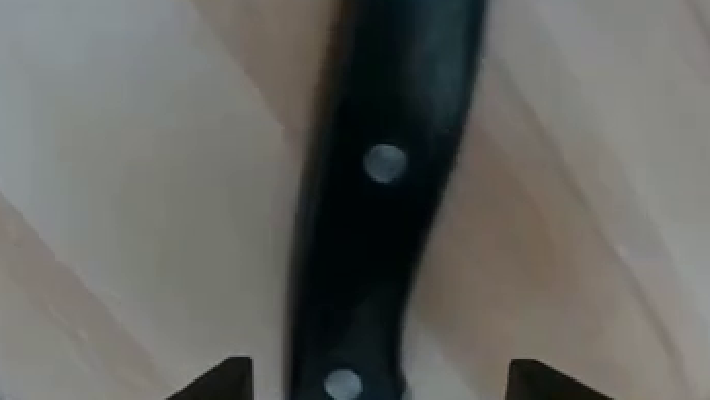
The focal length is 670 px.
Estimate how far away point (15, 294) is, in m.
0.12
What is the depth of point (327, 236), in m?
0.11
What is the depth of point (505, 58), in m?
0.11
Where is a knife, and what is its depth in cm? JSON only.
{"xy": [407, 42], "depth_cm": 10.0}
